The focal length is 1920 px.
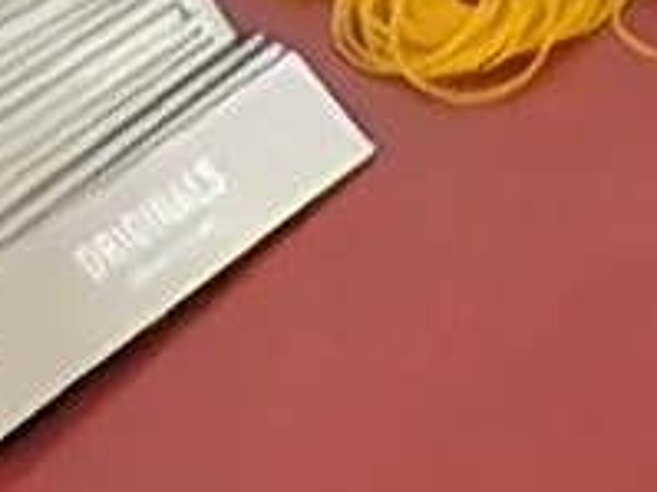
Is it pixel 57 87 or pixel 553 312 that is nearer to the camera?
pixel 553 312

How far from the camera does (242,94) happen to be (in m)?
0.463

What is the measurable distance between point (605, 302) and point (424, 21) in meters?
0.107

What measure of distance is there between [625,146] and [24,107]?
0.147 m

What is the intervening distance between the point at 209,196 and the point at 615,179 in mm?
96

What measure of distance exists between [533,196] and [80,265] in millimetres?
108

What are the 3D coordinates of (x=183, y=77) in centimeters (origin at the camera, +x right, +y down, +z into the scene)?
(-3.6, -4.2, 47.5)

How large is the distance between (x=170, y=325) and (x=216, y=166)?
0.134 feet

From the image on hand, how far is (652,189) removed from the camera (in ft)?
1.470

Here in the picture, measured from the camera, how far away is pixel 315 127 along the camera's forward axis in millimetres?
467

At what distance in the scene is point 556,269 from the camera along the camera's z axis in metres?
0.435

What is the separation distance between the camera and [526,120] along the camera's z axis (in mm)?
476

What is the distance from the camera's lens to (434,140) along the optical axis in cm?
47.5

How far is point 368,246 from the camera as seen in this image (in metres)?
0.448

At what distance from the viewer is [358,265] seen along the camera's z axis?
44.3 cm

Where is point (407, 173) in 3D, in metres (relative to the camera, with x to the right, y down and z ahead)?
(0.019, -0.018, 0.468)

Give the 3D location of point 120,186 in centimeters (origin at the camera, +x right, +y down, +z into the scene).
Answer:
(-4.8, -1.4, 43.9)

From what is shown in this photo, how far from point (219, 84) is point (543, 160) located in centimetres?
8.0

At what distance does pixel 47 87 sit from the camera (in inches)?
18.86
